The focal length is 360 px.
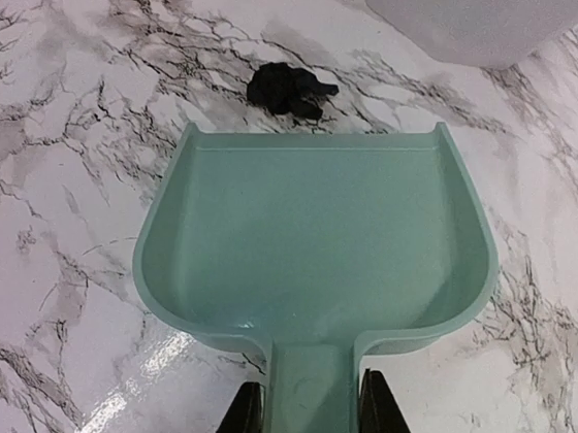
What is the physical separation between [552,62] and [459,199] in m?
0.22

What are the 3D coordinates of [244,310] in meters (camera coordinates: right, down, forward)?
(-0.018, 0.038, 0.138)

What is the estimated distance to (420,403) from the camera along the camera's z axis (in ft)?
0.61

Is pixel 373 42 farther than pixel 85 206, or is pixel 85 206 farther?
pixel 373 42

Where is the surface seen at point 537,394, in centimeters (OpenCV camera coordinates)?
(18.0, 12.9, 19.2)

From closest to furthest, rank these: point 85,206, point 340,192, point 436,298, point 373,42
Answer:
point 436,298 < point 340,192 < point 85,206 < point 373,42

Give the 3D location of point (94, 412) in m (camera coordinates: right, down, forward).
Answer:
(-0.117, 0.118, 0.169)

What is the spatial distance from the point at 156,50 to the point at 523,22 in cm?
23.1

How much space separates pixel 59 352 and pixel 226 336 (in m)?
0.15

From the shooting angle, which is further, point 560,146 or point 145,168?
point 560,146

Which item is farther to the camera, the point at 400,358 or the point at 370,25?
the point at 370,25

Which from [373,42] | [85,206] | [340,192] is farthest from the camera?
[373,42]

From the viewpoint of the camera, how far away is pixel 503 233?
206mm

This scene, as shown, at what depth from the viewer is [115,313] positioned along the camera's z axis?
0.18 m

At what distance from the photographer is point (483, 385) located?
19.0 centimetres

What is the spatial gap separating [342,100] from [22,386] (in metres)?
0.28

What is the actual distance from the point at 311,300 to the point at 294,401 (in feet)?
0.17

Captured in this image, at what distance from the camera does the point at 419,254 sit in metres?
0.14

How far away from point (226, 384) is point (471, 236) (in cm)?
14.5

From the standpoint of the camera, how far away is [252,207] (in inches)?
6.41

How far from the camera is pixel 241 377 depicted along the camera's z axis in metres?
0.18

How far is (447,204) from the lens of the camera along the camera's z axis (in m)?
0.15

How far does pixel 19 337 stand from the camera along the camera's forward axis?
0.562 ft
